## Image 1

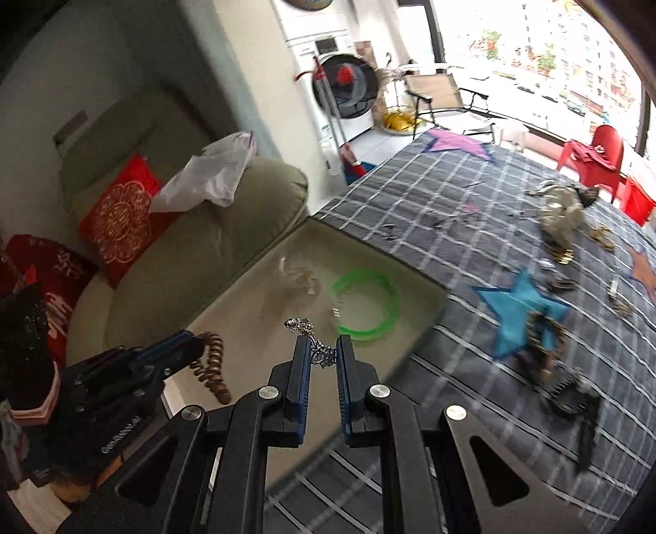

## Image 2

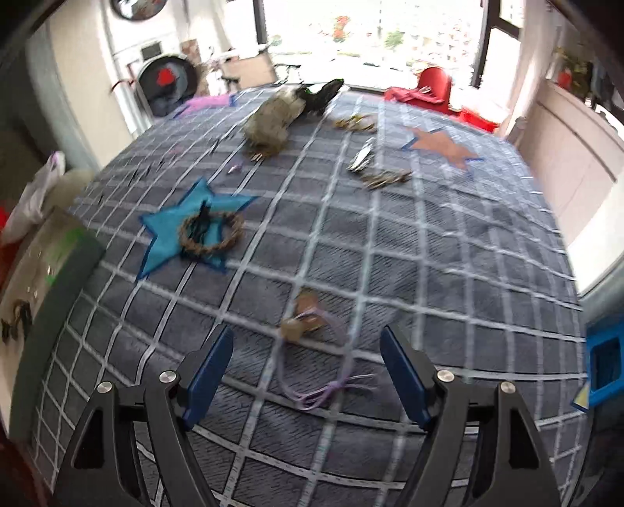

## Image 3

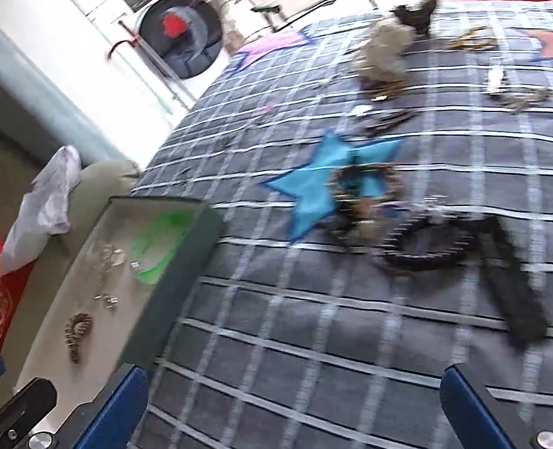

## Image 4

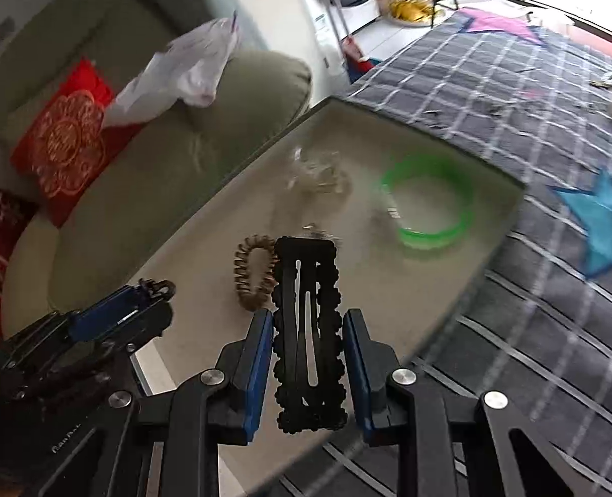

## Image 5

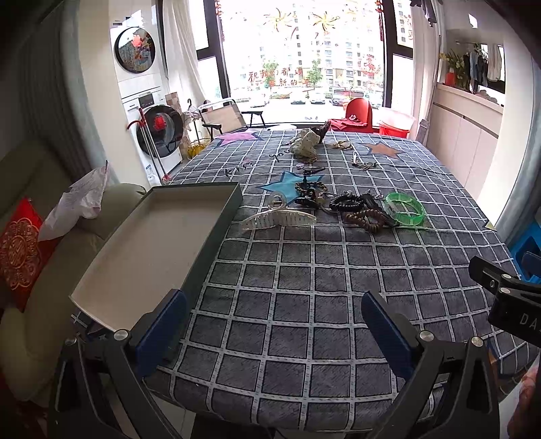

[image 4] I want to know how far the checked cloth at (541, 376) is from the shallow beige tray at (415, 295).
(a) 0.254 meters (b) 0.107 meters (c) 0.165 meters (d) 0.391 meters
(b)
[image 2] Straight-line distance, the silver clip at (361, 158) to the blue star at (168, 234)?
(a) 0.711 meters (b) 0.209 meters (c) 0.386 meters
(b)
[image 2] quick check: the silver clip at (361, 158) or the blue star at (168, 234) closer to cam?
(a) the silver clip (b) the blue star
(b)
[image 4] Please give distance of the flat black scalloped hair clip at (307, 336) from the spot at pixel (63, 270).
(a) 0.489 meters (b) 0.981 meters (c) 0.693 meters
(c)
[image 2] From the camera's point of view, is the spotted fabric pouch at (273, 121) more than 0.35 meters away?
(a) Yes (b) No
(b)
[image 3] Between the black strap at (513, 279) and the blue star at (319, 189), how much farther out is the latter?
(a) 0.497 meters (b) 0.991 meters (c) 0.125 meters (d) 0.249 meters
(c)
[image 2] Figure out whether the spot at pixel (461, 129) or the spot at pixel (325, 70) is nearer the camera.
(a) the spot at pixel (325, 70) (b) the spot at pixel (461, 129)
(b)
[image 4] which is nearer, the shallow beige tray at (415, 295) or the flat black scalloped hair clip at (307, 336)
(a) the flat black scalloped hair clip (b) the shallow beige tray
(a)
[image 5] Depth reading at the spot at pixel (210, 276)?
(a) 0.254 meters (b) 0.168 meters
(a)
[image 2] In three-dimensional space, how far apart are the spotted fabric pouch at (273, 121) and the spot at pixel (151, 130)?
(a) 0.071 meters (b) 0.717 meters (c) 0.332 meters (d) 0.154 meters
(c)
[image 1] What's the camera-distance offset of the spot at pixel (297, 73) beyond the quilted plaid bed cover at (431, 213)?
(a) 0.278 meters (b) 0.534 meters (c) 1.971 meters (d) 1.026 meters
(b)
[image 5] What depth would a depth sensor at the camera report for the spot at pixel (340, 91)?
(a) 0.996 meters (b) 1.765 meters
(b)
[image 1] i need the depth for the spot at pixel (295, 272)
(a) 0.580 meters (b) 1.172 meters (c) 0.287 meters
(c)
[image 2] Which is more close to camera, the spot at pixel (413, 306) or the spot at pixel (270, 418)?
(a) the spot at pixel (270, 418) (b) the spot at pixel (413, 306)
(a)
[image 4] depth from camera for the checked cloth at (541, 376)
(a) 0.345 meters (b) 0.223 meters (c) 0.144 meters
(c)
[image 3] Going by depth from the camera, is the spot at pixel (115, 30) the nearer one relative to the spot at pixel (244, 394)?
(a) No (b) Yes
(a)
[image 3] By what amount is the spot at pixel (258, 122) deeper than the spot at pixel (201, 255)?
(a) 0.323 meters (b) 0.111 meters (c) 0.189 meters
(b)
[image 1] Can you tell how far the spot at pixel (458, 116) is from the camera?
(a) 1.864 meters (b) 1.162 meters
(b)
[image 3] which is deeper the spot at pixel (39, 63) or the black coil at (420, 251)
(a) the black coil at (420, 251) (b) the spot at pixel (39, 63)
(b)
